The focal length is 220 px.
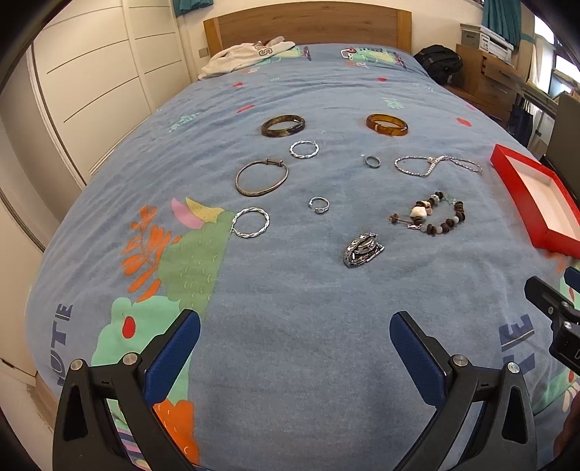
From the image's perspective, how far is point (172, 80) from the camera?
114.4 cm

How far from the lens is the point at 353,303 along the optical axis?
16.8 centimetres

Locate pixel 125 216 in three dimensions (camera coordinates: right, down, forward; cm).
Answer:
(-25.6, -4.6, 26.6)

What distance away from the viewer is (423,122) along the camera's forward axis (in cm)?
35.3

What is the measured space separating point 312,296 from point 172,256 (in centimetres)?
15.1

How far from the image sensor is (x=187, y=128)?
41.7cm

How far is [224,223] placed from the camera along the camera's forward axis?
0.230 metres

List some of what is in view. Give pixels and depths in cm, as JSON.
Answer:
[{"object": "bed", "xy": [290, 308], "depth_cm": 17.0}]

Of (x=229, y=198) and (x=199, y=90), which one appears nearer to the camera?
(x=229, y=198)

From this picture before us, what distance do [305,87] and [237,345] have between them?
649 mm

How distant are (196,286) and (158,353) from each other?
0.419 ft

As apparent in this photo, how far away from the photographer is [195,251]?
212mm

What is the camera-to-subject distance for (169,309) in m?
0.176

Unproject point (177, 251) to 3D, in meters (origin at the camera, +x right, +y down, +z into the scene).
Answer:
(-0.124, 0.005, 0.213)

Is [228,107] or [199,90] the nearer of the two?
[228,107]

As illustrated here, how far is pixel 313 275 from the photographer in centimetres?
18.7

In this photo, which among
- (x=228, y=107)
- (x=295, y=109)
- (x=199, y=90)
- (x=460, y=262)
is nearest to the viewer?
(x=460, y=262)

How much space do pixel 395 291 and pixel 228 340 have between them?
14.0 cm
